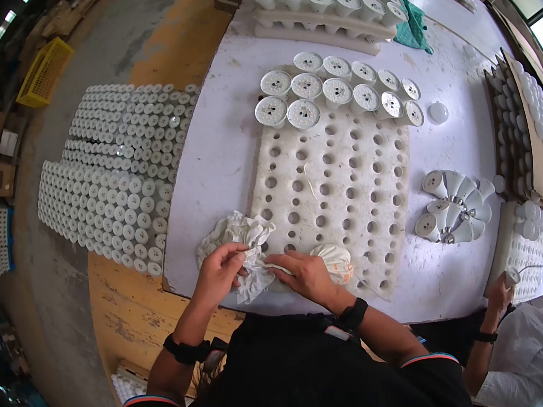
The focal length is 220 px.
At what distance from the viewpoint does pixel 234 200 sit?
0.506m

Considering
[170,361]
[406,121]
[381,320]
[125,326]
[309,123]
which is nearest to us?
[170,361]

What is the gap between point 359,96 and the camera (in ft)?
1.348

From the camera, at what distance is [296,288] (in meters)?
0.356

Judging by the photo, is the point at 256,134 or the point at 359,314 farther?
the point at 256,134

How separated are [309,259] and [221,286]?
14.7 centimetres

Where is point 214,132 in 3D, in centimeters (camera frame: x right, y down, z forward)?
(-14.2, -17.5, 51.2)

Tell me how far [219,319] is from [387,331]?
1.217 metres

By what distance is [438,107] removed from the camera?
487 millimetres

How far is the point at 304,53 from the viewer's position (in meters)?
0.423

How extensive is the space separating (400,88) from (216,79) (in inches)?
18.77

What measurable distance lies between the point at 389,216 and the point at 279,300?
32.9 centimetres

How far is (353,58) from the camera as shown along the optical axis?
0.510 metres

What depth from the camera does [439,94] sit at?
504 millimetres

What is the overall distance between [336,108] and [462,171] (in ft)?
1.528

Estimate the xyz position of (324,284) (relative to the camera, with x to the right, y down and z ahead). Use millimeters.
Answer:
(87, 134, 340)

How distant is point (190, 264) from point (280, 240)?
23.0cm

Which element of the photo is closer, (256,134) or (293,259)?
(293,259)

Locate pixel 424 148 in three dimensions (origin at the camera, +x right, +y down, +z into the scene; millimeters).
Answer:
(434, -159, 500)

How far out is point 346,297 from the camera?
335 millimetres

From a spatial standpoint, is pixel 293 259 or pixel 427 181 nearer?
pixel 293 259

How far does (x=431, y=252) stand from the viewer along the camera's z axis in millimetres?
488

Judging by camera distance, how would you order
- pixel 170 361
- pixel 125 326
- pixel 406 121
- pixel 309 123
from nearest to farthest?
pixel 170 361
pixel 309 123
pixel 406 121
pixel 125 326
